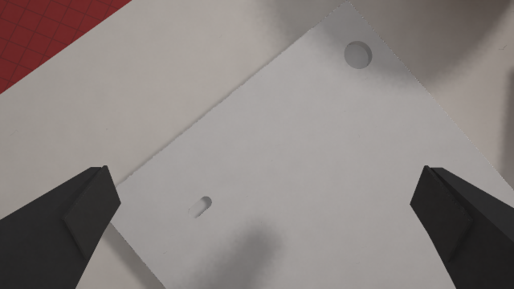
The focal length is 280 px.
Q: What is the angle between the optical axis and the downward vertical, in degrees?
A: 7°.
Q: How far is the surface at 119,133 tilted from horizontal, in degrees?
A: 0°.
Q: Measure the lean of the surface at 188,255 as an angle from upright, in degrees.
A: 90°.
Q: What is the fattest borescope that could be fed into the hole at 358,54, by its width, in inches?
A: 0.6 inches.
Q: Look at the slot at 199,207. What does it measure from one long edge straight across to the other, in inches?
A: 0.2 inches.
